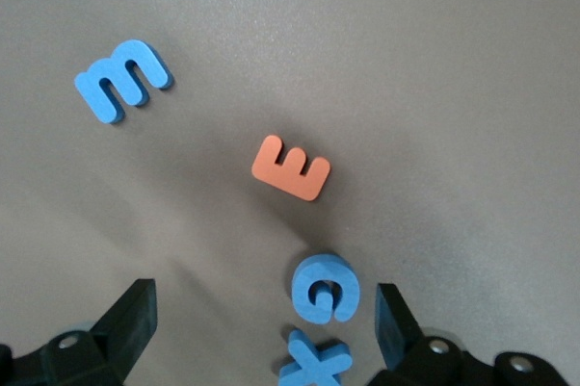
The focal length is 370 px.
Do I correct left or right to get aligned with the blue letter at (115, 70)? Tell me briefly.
Confirmed: left.
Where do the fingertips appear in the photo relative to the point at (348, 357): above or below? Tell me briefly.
The fingertips appear above the point at (348, 357) in the photo.
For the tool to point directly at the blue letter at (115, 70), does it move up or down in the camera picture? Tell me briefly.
Direction: up.
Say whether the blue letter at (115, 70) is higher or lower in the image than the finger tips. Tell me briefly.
In the image, the blue letter at (115, 70) appears higher than the finger tips.
